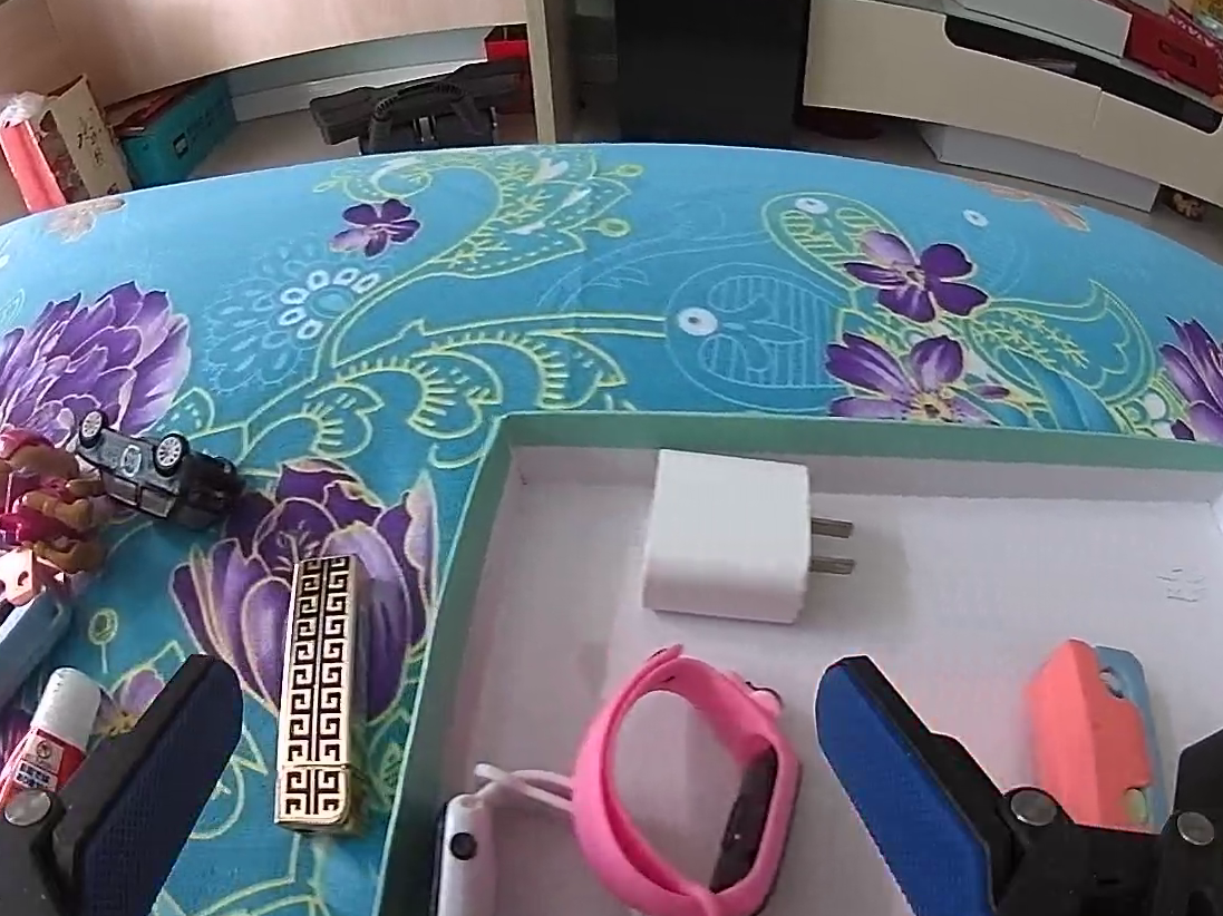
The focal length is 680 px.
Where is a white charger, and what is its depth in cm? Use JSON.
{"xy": [728, 537], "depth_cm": 16.4}
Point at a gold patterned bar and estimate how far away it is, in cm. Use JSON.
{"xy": [319, 779], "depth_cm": 15.1}
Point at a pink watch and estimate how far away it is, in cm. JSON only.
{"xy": [753, 844], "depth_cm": 11.8}
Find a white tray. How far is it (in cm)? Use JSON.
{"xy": [1001, 547], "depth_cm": 17.6}
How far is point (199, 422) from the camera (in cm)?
24.7
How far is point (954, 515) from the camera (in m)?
0.185
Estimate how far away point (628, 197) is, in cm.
29.7
